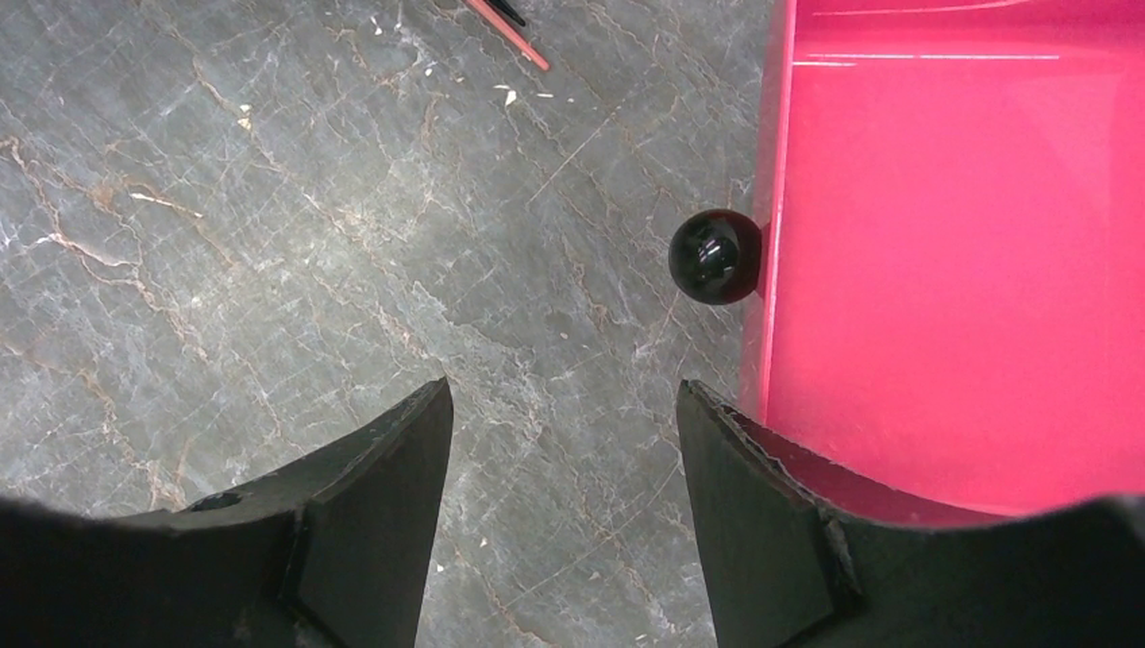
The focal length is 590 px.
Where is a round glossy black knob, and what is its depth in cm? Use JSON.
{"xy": [717, 242], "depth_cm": 17.7}
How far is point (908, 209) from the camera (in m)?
0.193
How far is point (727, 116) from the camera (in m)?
0.304
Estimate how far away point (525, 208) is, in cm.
29.2
